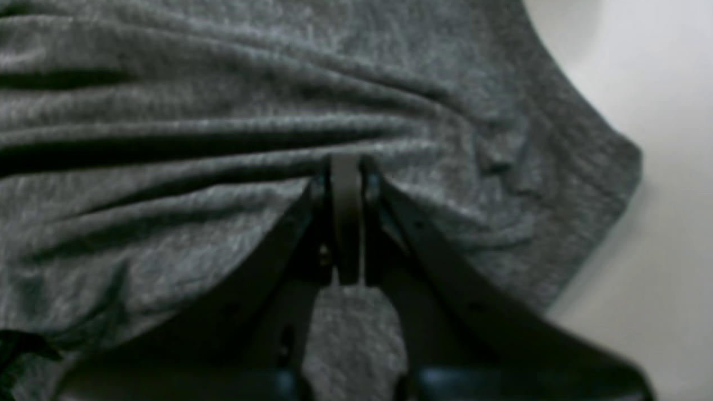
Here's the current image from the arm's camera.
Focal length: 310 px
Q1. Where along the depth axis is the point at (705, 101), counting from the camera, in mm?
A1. Somewhere near 160 millimeters.

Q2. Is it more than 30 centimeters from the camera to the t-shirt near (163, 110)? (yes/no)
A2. No.

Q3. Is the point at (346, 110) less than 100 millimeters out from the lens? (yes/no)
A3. No.

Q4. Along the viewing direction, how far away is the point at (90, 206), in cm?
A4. Roughly 13.2 centimeters.

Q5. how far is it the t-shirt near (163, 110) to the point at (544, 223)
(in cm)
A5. Around 18.2 centimeters, point to point.

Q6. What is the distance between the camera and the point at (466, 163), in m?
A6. That's 0.142 meters.

